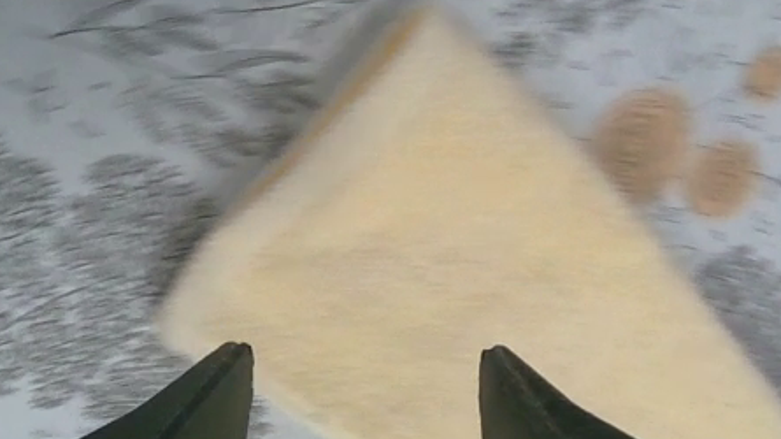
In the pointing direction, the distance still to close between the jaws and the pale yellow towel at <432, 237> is 7.7 cm.
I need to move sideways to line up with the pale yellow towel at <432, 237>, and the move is 2.0 cm to the right.
